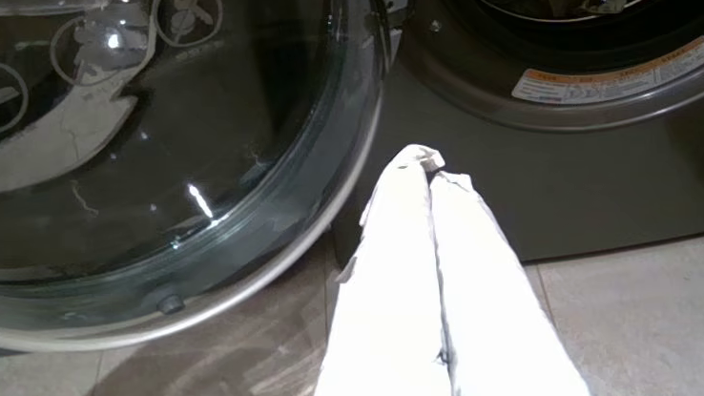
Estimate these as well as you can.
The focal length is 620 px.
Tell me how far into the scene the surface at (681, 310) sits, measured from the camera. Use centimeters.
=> 89.2 centimeters
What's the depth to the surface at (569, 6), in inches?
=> 31.9 inches
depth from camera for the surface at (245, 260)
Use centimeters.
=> 48.3 centimeters
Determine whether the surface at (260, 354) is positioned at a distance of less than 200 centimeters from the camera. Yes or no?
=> Yes
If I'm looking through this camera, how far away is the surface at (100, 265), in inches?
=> 19.5 inches
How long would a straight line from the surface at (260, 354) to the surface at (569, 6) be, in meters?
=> 0.636 meters
